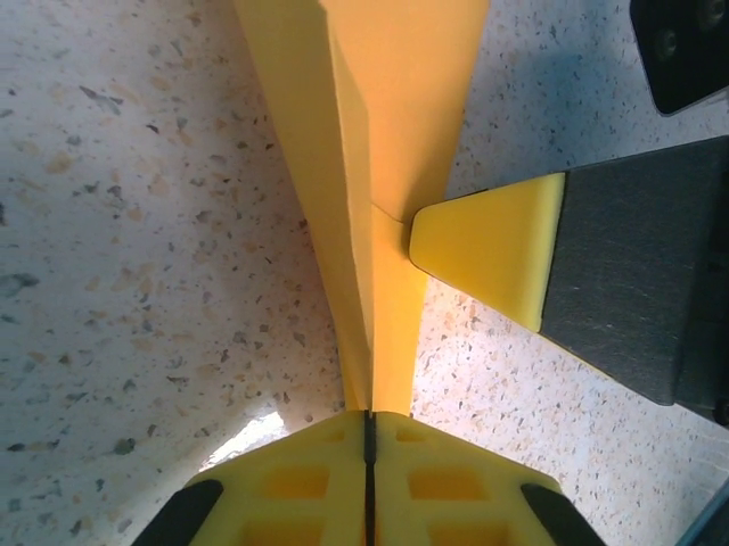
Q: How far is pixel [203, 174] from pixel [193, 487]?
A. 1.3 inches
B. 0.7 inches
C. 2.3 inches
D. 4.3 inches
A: C. 2.3 inches
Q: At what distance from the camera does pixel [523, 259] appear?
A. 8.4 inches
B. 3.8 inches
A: B. 3.8 inches
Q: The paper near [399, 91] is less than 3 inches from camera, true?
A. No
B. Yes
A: A. No
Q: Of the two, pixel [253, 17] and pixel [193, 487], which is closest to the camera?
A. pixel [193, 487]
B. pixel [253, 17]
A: A. pixel [193, 487]
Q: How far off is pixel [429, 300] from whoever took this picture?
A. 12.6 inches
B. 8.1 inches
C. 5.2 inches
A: C. 5.2 inches
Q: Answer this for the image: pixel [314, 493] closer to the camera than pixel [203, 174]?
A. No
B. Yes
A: B. Yes
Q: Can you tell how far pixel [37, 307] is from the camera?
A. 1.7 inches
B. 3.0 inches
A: B. 3.0 inches
